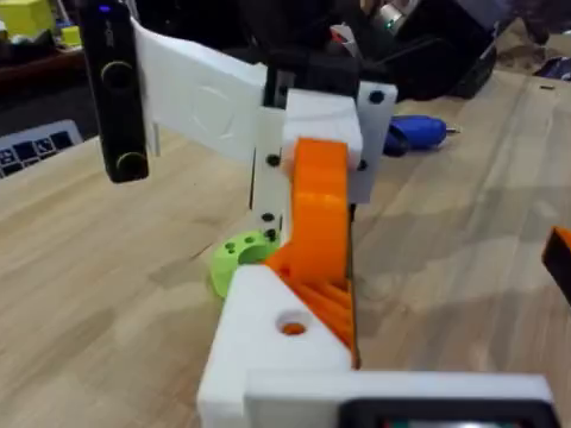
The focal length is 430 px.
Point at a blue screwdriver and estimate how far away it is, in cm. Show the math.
Pixel: (418, 132)
Endpoints: (421, 115), (421, 150)
Span in the image = 150 − 115 = 35 px
Real span ≈ 4.7 cm
Distance from the camera = focal length × real span ÷ span in the image = 430 × 4.7 ÷ 35 = 57.7 cm
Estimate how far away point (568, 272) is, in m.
0.177
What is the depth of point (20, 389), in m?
0.314
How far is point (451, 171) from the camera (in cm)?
57.5
